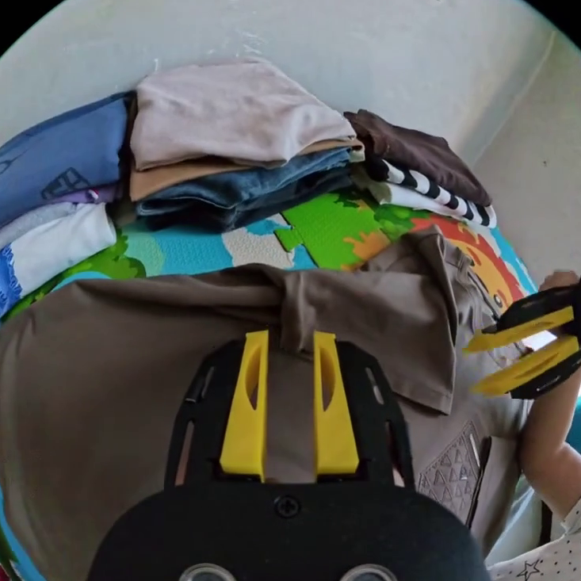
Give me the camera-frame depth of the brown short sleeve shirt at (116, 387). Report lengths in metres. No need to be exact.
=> 0.19
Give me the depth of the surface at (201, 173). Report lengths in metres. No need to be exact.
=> 0.26
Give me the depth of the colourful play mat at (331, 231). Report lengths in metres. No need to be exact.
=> 0.38
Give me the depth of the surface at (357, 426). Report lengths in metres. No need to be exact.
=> 0.06
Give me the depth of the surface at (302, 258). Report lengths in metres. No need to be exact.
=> 0.33
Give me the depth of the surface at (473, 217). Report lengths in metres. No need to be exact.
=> 0.47
